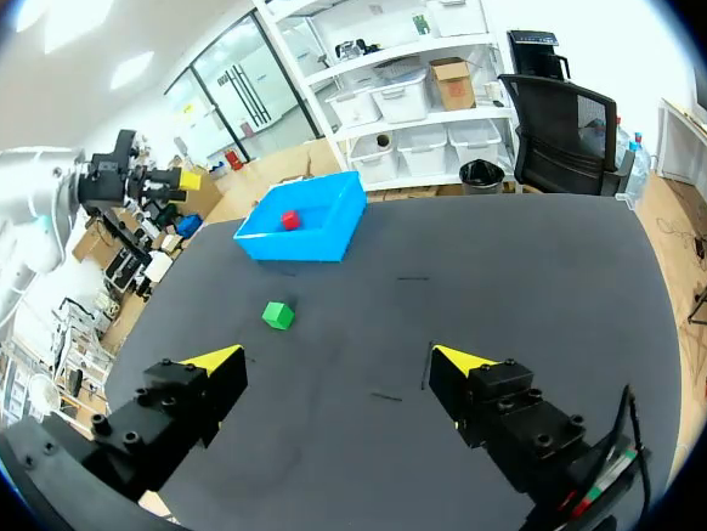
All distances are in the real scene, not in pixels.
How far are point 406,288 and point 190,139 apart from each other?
511.3 centimetres

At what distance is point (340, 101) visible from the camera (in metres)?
1.285

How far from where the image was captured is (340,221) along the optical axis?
405 mm

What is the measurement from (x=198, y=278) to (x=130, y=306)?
306.7cm

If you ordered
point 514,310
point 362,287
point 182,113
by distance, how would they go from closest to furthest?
point 514,310 < point 362,287 < point 182,113

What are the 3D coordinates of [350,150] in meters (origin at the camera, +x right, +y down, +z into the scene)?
(-0.018, -0.791, 1.639)

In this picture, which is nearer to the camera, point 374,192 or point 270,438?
point 270,438

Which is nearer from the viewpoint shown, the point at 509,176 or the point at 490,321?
the point at 490,321

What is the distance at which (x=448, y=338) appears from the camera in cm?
26.8

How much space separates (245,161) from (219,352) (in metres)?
4.503

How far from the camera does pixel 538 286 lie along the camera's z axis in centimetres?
25.6

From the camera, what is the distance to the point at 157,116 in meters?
3.113

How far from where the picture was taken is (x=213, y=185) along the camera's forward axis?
2.908 metres

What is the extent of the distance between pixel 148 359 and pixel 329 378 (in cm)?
48.9

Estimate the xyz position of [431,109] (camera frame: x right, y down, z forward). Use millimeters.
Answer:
(431, -844, 1169)

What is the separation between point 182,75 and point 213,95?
0.848 m

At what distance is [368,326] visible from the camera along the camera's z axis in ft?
1.050

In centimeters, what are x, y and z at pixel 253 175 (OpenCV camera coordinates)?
(-134.4, -120.7, 312.5)

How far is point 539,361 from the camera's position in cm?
20.3

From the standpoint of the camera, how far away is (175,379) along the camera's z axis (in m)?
0.061

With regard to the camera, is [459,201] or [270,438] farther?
[459,201]

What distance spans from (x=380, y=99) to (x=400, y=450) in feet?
4.587

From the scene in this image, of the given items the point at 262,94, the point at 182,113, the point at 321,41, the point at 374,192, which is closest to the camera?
the point at 321,41
